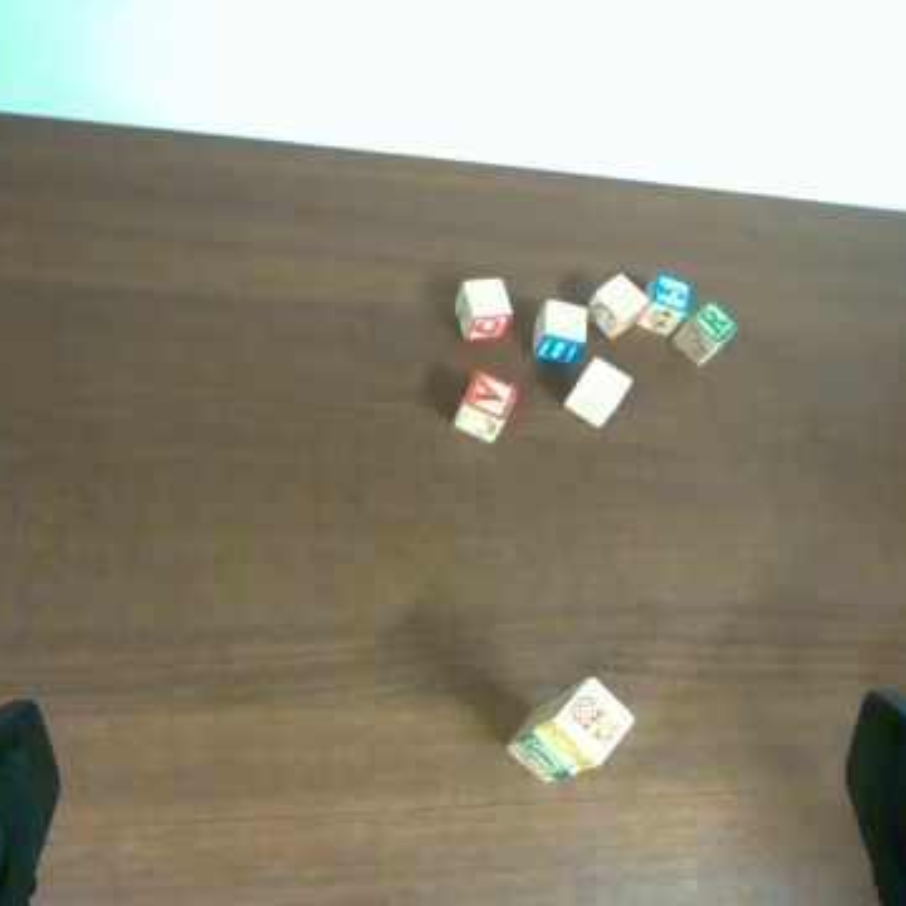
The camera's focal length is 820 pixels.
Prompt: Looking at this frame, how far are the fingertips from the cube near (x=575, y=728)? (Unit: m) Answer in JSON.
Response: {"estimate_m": 0.318}

